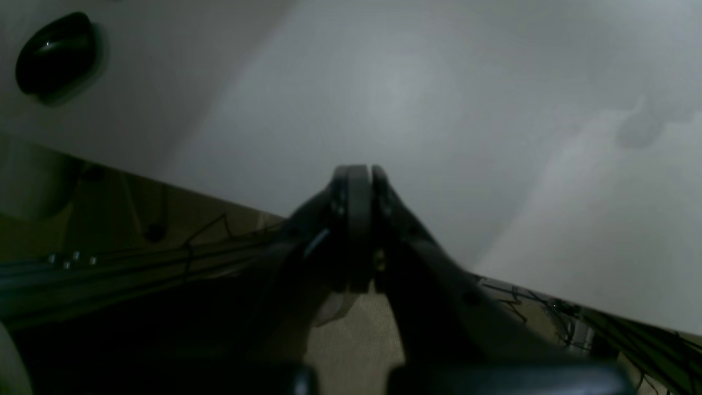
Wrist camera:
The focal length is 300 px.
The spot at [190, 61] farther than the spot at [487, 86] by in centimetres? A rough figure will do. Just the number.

6

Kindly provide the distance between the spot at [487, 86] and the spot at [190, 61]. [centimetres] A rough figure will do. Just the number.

25

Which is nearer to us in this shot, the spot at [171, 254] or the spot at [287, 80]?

spot at [287, 80]

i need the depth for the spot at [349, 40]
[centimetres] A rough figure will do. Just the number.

24

